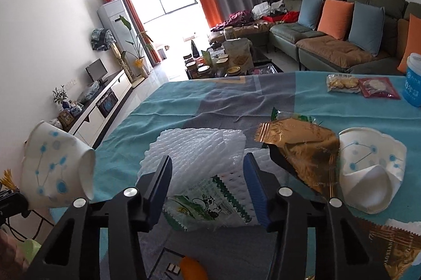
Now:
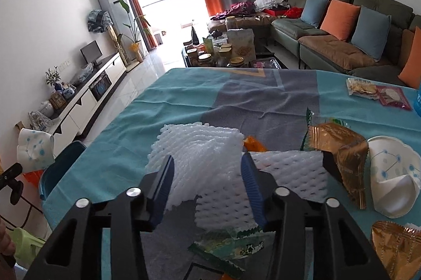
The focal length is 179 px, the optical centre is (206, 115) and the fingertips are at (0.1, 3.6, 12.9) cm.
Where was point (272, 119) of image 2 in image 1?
[246, 121]
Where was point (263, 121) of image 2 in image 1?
[237, 124]
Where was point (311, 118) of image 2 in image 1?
[277, 117]
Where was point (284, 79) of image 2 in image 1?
[264, 84]
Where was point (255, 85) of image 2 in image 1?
[235, 92]
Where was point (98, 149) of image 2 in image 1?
[98, 157]
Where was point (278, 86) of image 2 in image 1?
[256, 91]
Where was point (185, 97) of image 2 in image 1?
[172, 108]
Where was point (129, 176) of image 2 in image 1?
[123, 178]
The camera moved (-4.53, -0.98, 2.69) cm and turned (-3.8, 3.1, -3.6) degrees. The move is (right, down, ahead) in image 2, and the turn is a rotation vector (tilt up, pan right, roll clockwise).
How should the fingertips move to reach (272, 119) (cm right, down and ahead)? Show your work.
In image 1: (246, 121)
Lens distortion: too large to triangulate
Depth by eye ≈ 22.8 cm
Right of the camera ≈ 8.9 cm
Down from the camera ≈ 0.5 cm
From the fingertips = (right, down, depth) − fingertips = (8.9, 0.5, 22.8) − (0.1, 3.6, 12.9) = (8.8, -3.1, 9.9) cm
Between the fingers? no
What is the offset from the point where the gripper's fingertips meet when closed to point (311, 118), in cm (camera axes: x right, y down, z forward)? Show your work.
In image 1: (277, 117)
Lens distortion: too large to triangulate
Depth by eye ≈ 17.8 cm
Right of the camera ≈ 11.8 cm
Down from the camera ≈ 0.3 cm
From the fingertips = (right, down, depth) − fingertips = (11.8, 0.3, 17.8) − (0.1, 3.6, 12.9) = (11.7, -3.3, 4.9) cm
Between the fingers? no
